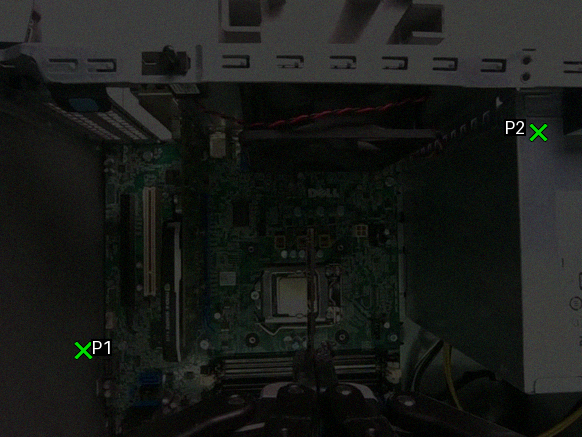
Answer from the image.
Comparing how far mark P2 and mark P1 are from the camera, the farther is mark P1.
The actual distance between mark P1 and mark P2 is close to 31.7 centimeters.
